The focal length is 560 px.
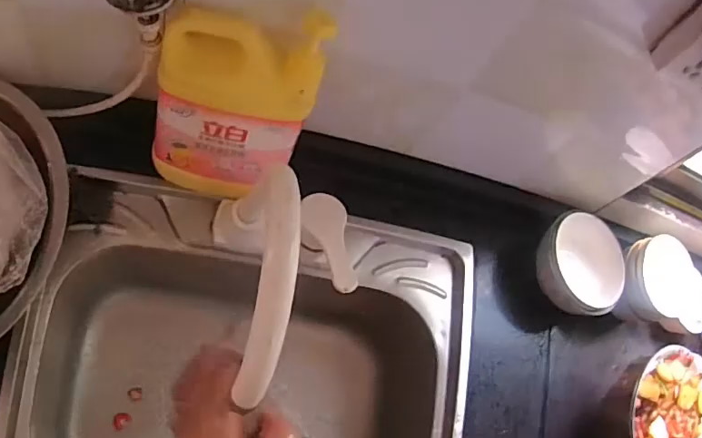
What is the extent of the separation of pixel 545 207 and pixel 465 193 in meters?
0.123

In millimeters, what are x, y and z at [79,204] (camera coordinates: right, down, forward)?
(-293, -21, 558)

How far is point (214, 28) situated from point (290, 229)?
0.218 meters

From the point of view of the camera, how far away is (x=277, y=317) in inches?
12.89

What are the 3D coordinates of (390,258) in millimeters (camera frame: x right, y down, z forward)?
(49, 47, 675)

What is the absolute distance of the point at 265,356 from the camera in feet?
1.072

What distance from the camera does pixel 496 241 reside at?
2.266ft

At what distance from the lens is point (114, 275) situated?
0.685 meters

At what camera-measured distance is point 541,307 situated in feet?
2.350

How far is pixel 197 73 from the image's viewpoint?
46.9cm

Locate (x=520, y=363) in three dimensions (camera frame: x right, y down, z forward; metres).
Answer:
(0.226, 0.177, 0.684)

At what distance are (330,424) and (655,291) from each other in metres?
0.500

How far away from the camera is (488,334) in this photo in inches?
26.94

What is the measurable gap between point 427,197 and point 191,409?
359 millimetres

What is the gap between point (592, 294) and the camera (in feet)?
2.225

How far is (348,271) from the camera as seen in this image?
53.2 cm

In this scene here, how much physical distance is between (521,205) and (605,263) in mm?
147
